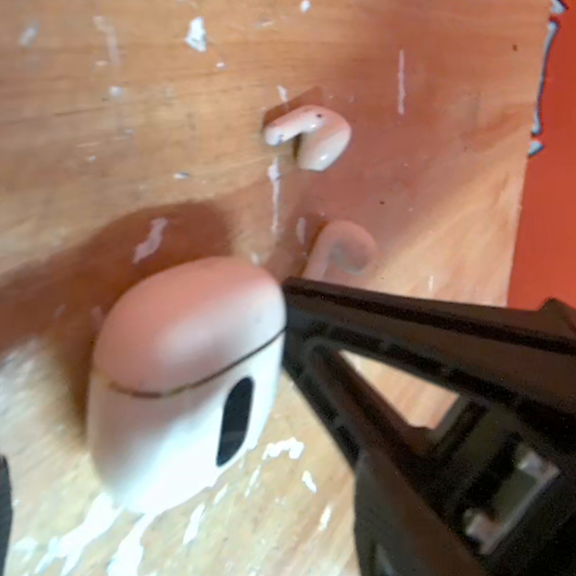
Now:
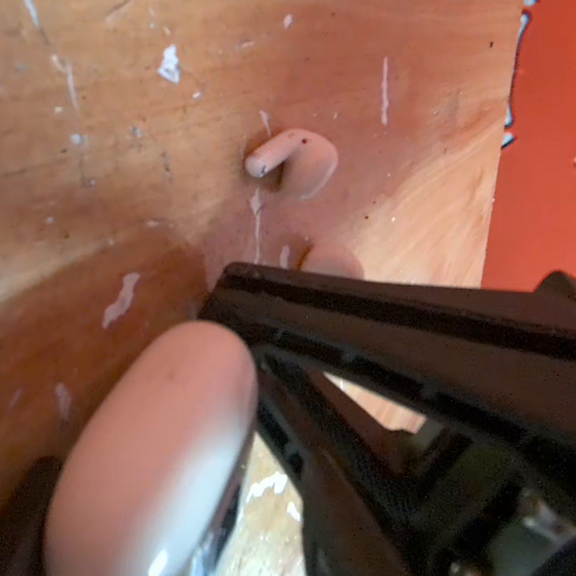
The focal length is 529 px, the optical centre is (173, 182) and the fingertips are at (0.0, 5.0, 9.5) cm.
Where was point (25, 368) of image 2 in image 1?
[68, 287]
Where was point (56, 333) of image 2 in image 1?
[94, 260]
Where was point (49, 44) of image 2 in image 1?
[94, 7]
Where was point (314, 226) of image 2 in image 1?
[329, 202]
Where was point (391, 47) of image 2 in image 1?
[408, 40]
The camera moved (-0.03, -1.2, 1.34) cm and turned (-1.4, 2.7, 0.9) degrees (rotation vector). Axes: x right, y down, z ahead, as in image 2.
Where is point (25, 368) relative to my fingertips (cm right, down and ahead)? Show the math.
Match in image 1: (68, 287)
Lens distortion: small
Without the rotation = (68, 287) rotated by (1.4, -2.7, -0.9) degrees = (44, 276)
Parallax in y = 276 - 368 = -92 px
Pixels from centre = 276 - 182 = 94 px
Depth = (focal length * move down - pixels from centre * move ahead) / parallax = (529 * (-1.2) - 94 * 1.34) / (-92) = (-634.8 - 125.96) / (-92) = -760.76 / (-92) = 8.3 cm
Right of the camera ≈ -2.3 cm
Down from the camera ≈ 2.7 cm
Offset = (right, down, depth) - fingertips = (-2.3, 2.7, 8.3) - (0.0, 5.0, 9.5) = (-2.3, -2.3, -1.2) cm
Would closing now pinch that exact spot? no
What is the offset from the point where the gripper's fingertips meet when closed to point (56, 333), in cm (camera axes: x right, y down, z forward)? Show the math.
Match in image 1: (94, 260)
Lens distortion: small
Without the rotation = (94, 260) rotated by (1.4, -2.7, -0.9) degrees = (70, 249)
Parallax in y = 249 - 333 = -84 px
Pixels from centre = 249 - 182 = 67 px
Depth = (focal length * move down - pixels from centre * move ahead) / parallax = (529 * (-1.2) - 67 * 1.34) / (-84) = (-634.8 - 89.78) / (-84) = -724.58 / (-84) = 8.6 cm
Right of the camera ≈ -1.9 cm
Down from the camera ≈ 2.3 cm
Offset = (right, down, depth) - fingertips = (-1.9, 2.3, 8.6) - (0.0, 5.0, 9.5) = (-1.9, -2.7, -0.9) cm
Would closing now pinch that exact spot? no
